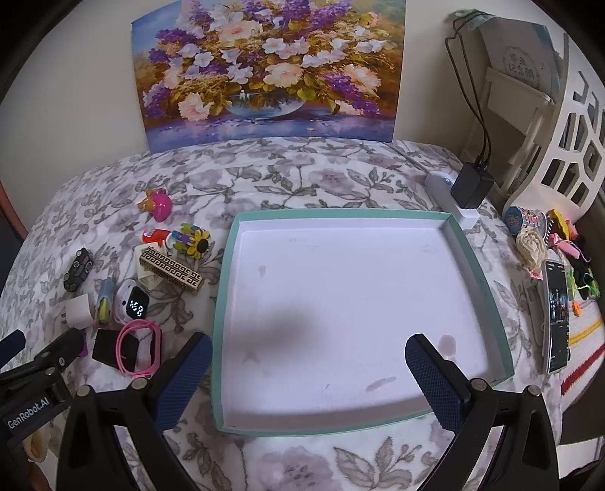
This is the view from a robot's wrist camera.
[INFO] pixel x=126, y=307 compared to pixel x=411, y=211, nearer: Pixel x=126, y=307.
[INFO] pixel x=307, y=115 compared to pixel x=486, y=347, nearer: Pixel x=486, y=347.
[INFO] pixel x=312, y=333 compared to pixel x=427, y=380, nearer: Pixel x=427, y=380.
[INFO] pixel x=391, y=88 depth estimate: 35.2 cm.
[INFO] line length pixel x=312, y=333 to pixel x=391, y=88: 48.4 cm.
